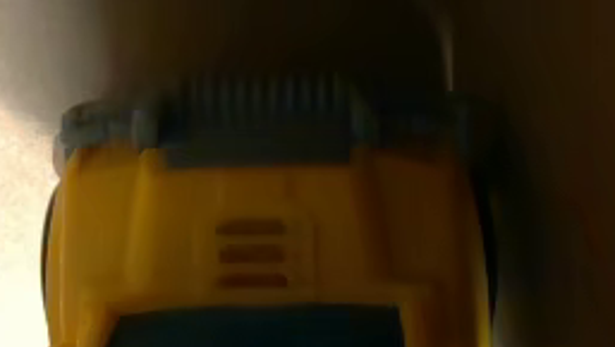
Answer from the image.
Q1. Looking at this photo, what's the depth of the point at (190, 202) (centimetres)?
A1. Approx. 8.6 centimetres

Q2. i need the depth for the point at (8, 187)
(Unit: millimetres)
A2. Approx. 133 millimetres

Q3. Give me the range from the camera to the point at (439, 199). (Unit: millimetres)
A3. Approx. 89 millimetres

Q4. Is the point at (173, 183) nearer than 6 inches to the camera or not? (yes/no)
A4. Yes

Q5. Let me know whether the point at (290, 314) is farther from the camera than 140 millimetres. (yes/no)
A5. No

